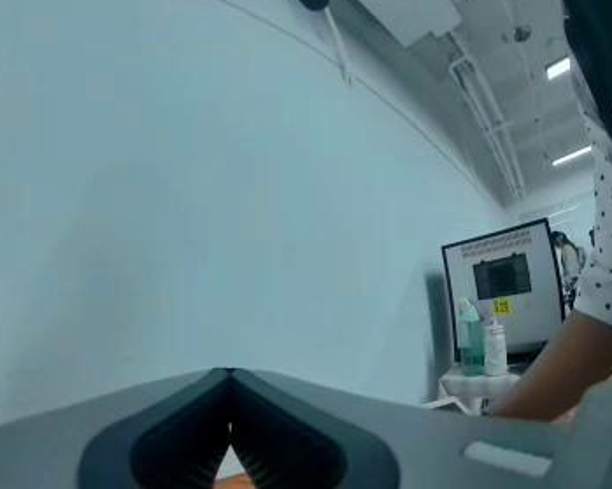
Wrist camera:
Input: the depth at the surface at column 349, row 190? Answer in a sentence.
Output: The surface at column 349, row 190 lies at roughly 90.4 centimeters from the camera.
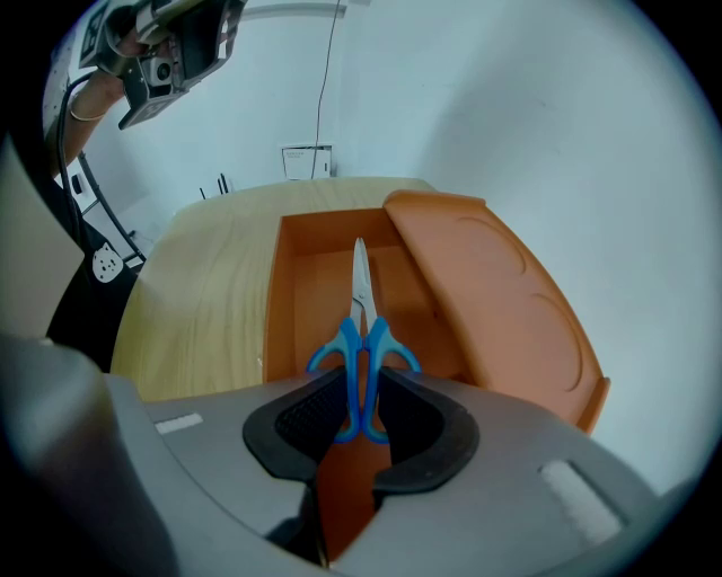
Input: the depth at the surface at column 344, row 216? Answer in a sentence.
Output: The surface at column 344, row 216 lies at roughly 16.3 centimeters from the camera.
